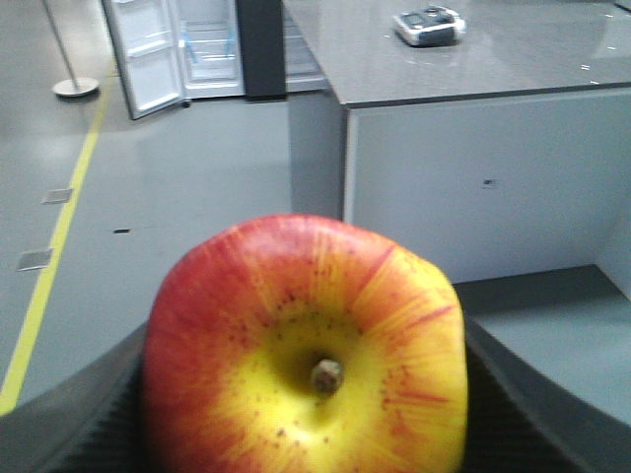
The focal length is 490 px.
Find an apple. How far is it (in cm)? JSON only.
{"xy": [306, 345], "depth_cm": 9.4}
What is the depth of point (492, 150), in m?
1.508
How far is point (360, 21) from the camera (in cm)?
141.0
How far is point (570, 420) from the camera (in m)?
0.074
